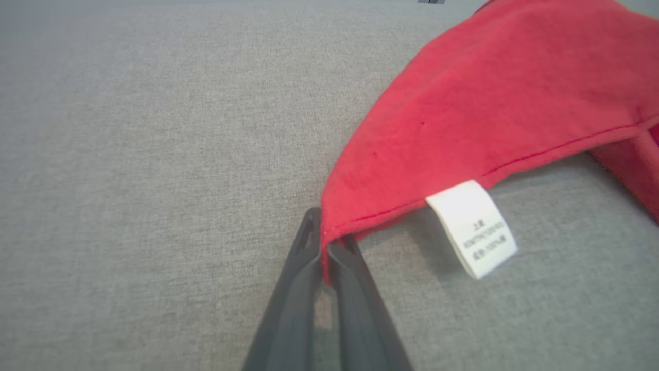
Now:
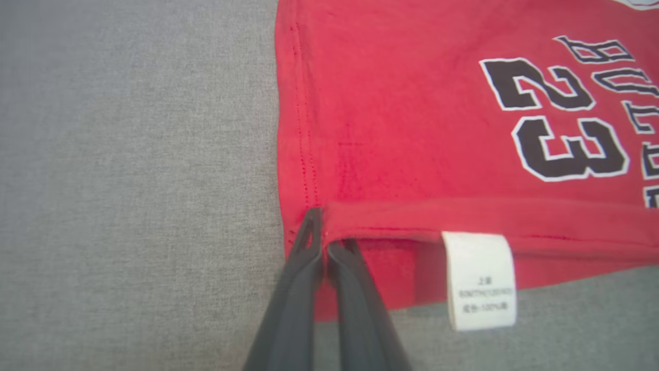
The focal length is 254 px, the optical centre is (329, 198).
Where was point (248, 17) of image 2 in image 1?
[197, 46]
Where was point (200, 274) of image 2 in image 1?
[105, 296]
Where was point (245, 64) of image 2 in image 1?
[188, 82]
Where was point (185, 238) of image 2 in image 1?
[94, 254]
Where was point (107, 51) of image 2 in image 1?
[51, 81]
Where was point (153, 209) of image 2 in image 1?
[63, 223]
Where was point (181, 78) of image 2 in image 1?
[120, 97]
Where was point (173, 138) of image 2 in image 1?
[100, 151]
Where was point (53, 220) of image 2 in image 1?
out of view
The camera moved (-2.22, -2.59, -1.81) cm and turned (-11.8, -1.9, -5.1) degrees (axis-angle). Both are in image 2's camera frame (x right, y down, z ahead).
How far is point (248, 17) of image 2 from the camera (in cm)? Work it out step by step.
Match in image 1: (197, 46)
Lens distortion: small
Corrected for the turn = (197, 46) rotated by (11.8, 1.9, 5.1) degrees = (205, -46)
Parallax in y = -46 - 17 = -63 px
Pixels from centre = -46 - 198 = -244 px
Depth = (focal length * move down - pixels from centre * move ahead) / parallax = (254 * (-2.59) - (-244) * (-1.81)) / (-63) = (-657.86 - 441.64) / (-63) = -1099.5 / (-63) = 17.5 cm
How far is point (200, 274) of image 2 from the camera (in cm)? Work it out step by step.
Match in image 1: (105, 296)
Lens distortion: too large to triangulate
Depth ~ 11.5 cm
